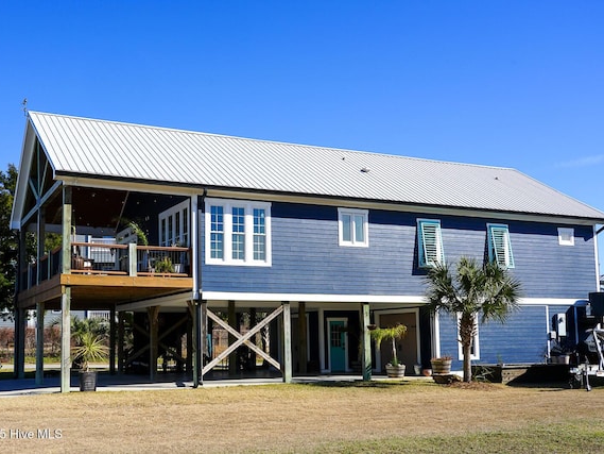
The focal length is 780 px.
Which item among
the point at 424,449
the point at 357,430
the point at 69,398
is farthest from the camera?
the point at 69,398

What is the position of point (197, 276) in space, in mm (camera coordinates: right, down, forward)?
(-2959, 1419, 22237)

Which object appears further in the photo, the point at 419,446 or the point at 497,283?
the point at 497,283

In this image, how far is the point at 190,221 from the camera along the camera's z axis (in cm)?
2252

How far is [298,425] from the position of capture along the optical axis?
14.6 meters

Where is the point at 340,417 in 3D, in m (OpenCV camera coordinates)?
(0.78, 3.87, 15.89)

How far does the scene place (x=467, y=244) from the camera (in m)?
27.2

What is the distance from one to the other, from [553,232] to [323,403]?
1431cm

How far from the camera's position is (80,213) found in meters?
28.1

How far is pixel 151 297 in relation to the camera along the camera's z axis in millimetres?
25280

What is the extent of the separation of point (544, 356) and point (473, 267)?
7.05m

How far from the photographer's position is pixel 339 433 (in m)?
13.4

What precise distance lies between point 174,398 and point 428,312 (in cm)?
1002

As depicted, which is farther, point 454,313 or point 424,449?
point 454,313

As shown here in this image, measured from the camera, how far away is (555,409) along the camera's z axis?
53.7ft

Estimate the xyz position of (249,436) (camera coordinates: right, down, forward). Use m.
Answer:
(-0.88, 3.56, 13.29)

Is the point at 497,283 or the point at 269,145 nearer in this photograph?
the point at 497,283

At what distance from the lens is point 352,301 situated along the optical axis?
2476cm

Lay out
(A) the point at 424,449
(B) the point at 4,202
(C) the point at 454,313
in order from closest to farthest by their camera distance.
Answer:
(A) the point at 424,449, (C) the point at 454,313, (B) the point at 4,202

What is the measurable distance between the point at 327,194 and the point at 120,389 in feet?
27.8

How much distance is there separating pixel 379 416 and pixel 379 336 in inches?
344

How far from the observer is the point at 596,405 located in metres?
17.1

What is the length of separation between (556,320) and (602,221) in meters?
4.50
